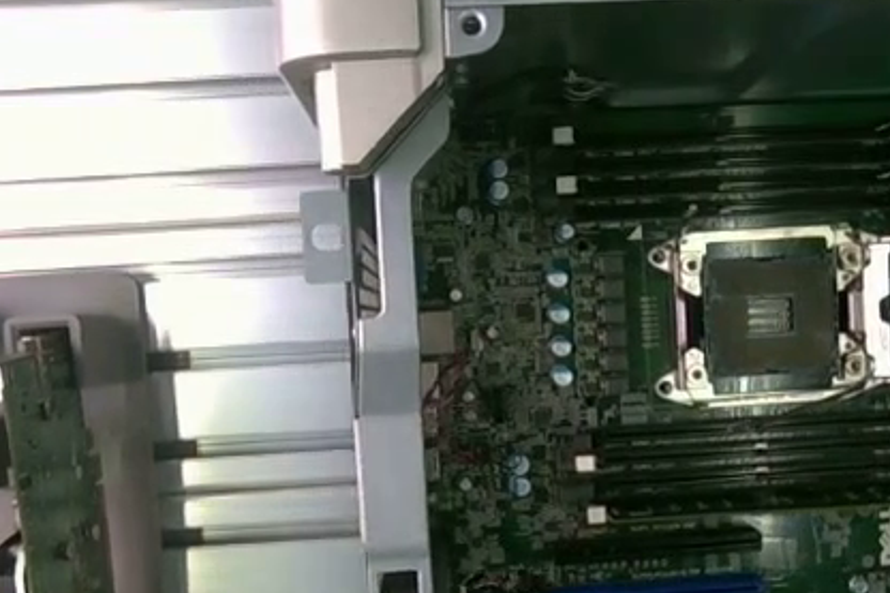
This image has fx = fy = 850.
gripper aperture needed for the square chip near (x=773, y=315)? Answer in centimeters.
approximately 5.9 centimeters

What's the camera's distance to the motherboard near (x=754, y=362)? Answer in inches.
approximately 14.2 inches

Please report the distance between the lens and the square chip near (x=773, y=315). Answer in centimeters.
approximately 36.0 centimeters

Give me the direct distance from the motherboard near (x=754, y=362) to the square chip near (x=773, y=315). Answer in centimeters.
approximately 2.2 centimeters

